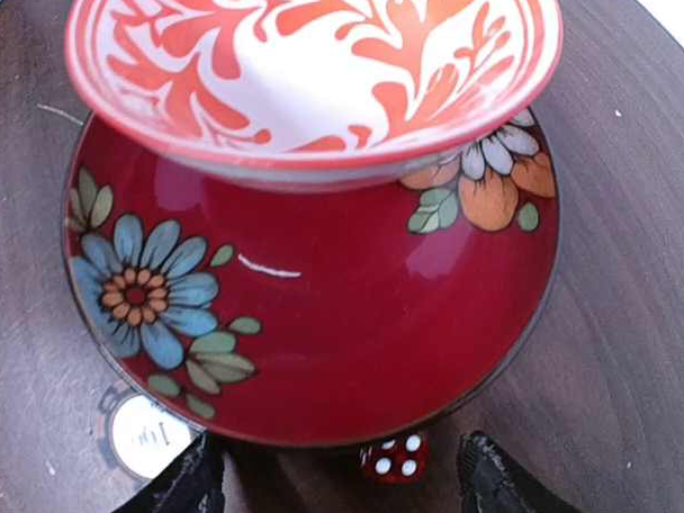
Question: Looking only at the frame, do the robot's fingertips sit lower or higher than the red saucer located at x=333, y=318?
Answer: lower

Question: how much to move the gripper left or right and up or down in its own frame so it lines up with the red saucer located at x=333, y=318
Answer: left by 0.2 cm, up by 2.7 cm

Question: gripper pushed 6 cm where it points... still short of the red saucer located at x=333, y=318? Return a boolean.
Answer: false

